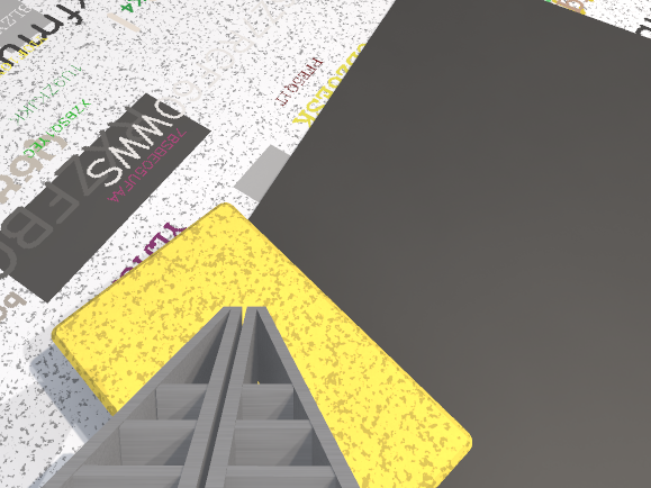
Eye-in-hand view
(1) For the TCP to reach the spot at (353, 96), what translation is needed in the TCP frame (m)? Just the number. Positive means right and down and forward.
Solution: 0.033, -0.035, 0.184
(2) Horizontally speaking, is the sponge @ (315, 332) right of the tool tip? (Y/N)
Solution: Y
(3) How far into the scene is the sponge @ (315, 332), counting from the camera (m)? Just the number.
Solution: 0.198
